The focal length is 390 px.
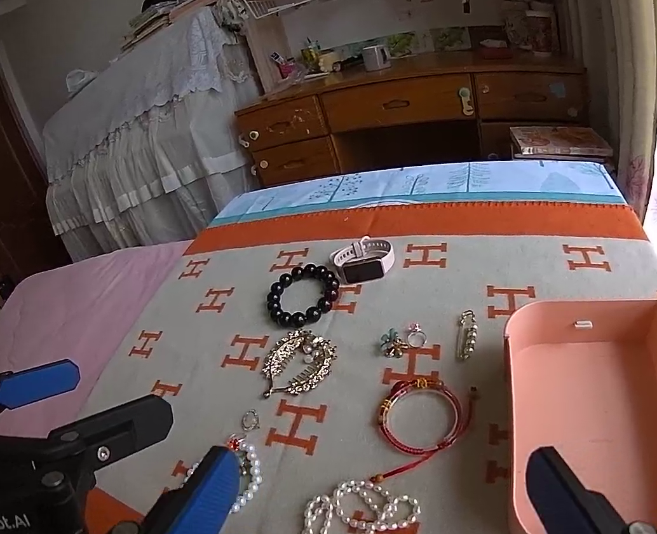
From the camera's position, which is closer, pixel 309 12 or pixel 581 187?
pixel 581 187

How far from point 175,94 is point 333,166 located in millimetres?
735

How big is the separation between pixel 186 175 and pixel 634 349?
156.4 cm

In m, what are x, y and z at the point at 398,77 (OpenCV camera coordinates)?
(0.194, -0.598, 1.098)

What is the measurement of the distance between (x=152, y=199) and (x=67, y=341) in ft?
3.01

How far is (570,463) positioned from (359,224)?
15.14 inches

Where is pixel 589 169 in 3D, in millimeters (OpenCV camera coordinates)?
(386, -170, 484)

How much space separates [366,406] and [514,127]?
3.124 ft

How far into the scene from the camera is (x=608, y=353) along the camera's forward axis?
24.1cm

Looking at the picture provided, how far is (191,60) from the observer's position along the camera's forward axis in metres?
1.33

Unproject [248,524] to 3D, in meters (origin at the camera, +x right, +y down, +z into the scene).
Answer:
(-0.065, 0.182, 0.233)

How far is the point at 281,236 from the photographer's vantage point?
0.55 m

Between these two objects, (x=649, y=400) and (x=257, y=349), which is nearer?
(x=649, y=400)

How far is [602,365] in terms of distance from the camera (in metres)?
0.24

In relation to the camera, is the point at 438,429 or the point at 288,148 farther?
the point at 288,148

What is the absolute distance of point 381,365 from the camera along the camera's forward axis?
313mm

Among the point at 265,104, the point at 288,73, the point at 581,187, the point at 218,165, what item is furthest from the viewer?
the point at 288,73

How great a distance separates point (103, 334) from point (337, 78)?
109.7 cm

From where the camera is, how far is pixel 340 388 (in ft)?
1.01

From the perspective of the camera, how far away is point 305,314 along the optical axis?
0.39m

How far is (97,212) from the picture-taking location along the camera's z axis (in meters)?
1.75

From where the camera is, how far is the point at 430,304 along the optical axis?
1.156 ft

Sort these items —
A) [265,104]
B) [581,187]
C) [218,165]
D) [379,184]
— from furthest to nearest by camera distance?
1. [218,165]
2. [265,104]
3. [379,184]
4. [581,187]
